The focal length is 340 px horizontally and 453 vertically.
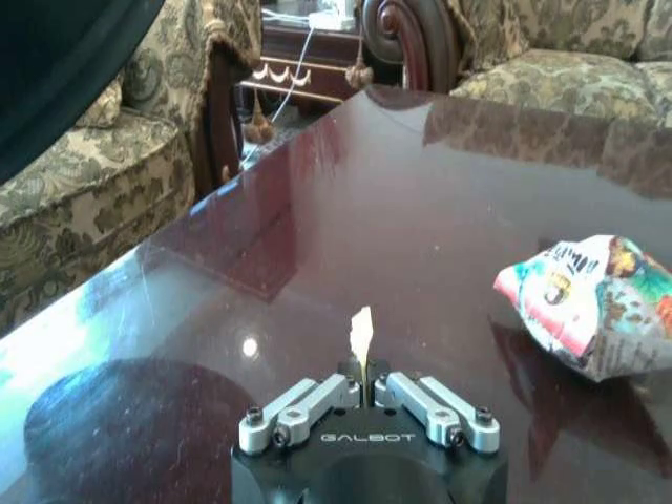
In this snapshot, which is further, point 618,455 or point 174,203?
point 174,203

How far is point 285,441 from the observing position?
11.8cm

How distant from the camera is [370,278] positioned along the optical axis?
276 mm

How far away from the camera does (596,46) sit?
123.6cm

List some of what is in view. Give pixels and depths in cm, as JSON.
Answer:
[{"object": "table", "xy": [347, 209], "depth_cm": 35.6}, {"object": "colourful wrapper", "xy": [593, 305], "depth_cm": 19.2}]

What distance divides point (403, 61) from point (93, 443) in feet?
3.630

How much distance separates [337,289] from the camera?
0.881 feet

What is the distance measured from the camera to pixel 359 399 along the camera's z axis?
0.153 metres

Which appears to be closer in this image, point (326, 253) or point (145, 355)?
point (145, 355)

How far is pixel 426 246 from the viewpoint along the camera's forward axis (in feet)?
1.009

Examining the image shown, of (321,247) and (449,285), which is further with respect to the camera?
(321,247)

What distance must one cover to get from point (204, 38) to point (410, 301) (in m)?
0.712

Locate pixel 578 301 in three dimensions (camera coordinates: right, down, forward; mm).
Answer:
(138, 20, 199)

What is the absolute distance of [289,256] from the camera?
0.983 ft

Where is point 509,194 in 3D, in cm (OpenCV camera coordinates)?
(18.6, -5.1, 37.6)

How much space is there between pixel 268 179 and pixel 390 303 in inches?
8.69

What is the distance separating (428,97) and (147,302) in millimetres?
572

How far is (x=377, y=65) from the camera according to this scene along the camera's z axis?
1.163 metres
